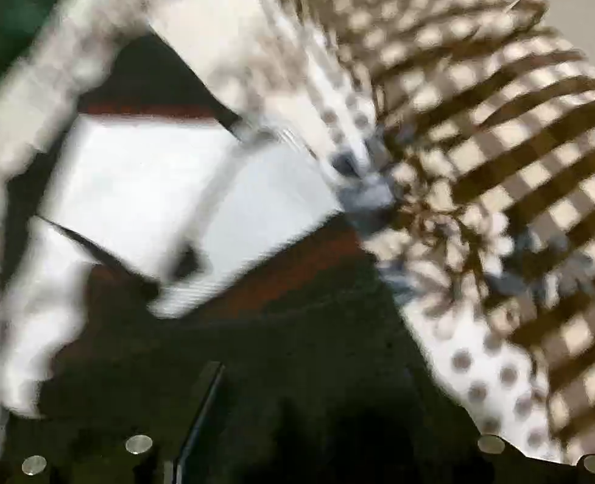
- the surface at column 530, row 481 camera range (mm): 62
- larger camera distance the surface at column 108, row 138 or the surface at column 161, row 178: surface at column 108, row 138
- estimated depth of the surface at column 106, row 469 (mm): 71
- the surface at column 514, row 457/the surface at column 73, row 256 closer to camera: surface at column 514, row 457
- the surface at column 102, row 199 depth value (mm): 291
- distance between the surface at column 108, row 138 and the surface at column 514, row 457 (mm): 363
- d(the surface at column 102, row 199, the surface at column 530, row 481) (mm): 326
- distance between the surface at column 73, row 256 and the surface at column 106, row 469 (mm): 263
